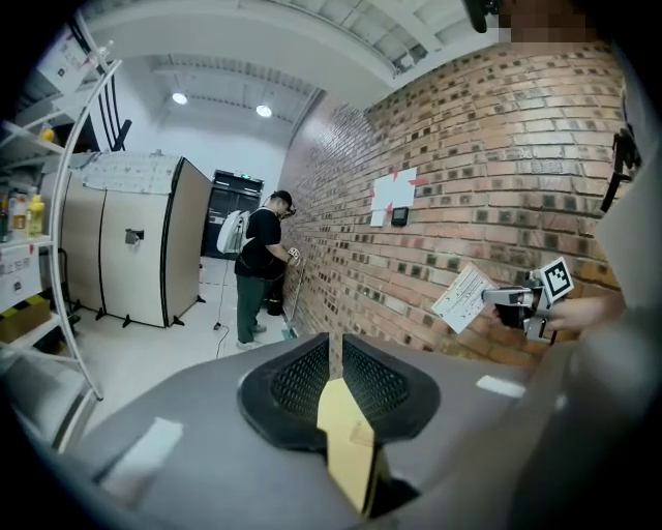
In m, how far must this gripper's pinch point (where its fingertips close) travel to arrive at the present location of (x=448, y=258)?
0.595

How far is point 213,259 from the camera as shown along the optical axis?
4.474 m

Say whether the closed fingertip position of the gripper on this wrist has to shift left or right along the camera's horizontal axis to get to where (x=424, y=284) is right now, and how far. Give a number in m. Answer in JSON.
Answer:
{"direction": "right", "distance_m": 0.373}

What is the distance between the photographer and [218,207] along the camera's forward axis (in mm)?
4506

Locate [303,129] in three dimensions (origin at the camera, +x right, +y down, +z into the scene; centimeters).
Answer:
(-78.4, -351.2, 344.4)

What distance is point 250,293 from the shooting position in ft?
4.204

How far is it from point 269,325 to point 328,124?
297.1 cm

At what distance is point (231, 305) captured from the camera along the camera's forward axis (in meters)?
2.147

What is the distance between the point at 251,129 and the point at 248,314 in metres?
5.959

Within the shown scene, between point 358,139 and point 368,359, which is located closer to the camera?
point 368,359

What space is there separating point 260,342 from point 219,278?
2.336 m

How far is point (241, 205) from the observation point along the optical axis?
487.0 centimetres

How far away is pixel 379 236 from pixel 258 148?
5.921 meters

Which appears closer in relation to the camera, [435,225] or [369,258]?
[435,225]

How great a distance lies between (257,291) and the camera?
130.6cm

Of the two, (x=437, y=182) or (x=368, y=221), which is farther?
(x=368, y=221)

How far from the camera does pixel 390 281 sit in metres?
0.745

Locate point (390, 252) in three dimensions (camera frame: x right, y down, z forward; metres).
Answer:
(0.294, -0.042, 0.767)

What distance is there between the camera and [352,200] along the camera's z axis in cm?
112.1

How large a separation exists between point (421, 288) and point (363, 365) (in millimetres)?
623

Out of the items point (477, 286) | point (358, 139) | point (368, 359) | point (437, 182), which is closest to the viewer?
point (368, 359)

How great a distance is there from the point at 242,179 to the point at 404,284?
603.9 centimetres

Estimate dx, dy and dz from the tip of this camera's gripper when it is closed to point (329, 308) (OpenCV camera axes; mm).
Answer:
(-34, 332, 1092)

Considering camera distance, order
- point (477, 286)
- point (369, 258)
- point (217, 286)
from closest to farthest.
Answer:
point (477, 286), point (369, 258), point (217, 286)

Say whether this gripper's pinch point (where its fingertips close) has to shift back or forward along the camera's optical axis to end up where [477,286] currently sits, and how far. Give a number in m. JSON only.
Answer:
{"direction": "forward", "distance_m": 0.152}

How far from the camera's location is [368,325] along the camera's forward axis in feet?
2.701

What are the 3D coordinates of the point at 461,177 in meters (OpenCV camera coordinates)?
(0.513, -0.330, 0.472)
